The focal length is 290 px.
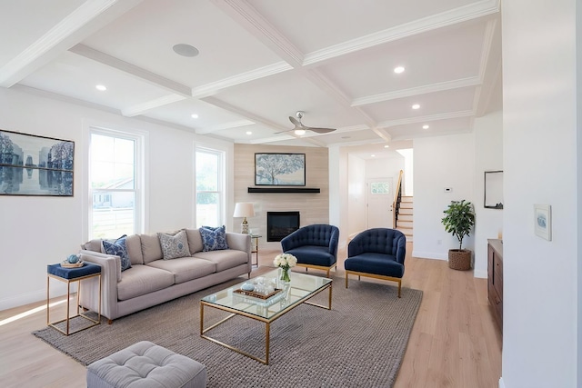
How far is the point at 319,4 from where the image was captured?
2.09 m

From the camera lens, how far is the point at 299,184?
7309 mm

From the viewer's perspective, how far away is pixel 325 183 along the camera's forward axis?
7430 mm

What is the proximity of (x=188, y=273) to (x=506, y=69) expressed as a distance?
386 centimetres

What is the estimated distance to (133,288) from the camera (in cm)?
321

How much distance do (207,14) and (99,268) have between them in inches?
108

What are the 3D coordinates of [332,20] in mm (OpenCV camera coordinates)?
(328, -1379, 2277)

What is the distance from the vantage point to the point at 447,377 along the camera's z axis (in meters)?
2.20

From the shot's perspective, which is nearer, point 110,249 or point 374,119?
point 110,249

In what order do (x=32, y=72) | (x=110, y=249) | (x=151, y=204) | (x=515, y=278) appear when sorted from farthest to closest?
(x=151, y=204) → (x=110, y=249) → (x=32, y=72) → (x=515, y=278)

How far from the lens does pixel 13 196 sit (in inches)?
136

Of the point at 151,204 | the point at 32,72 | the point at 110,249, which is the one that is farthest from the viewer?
the point at 151,204

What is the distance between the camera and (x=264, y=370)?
2.26 m

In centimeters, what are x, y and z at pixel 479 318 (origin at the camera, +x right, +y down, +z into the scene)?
(212, 140, 323)

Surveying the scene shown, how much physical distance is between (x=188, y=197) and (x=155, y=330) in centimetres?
315

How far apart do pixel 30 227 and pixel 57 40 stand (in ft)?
8.20

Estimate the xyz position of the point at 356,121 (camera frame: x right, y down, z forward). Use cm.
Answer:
(118, -130, 514)

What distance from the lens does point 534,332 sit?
4.24 feet

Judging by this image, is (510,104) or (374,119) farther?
(374,119)

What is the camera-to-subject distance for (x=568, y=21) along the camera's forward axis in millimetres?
900

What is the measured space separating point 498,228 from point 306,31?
4.36m

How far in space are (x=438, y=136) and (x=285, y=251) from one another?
161 inches

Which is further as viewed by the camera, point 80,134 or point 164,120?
point 164,120
